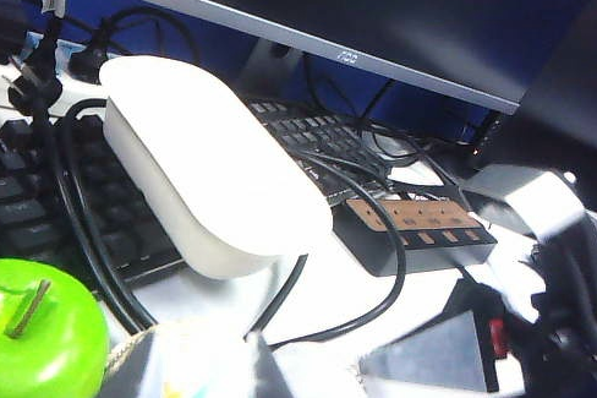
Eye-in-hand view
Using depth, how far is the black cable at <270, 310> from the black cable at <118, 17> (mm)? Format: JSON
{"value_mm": 290}
